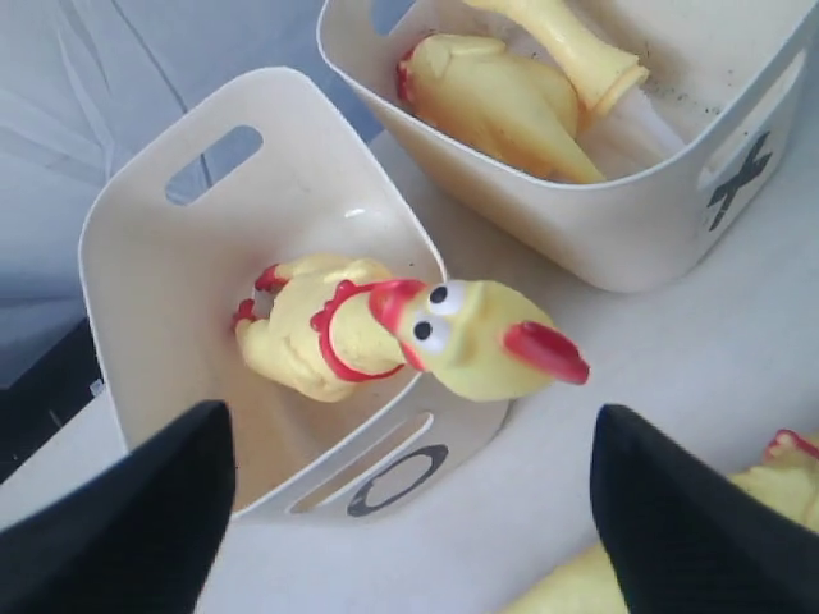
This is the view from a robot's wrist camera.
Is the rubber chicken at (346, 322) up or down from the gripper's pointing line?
Down
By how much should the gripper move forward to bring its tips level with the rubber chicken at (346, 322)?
About 15.5cm
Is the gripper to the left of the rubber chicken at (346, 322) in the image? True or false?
False
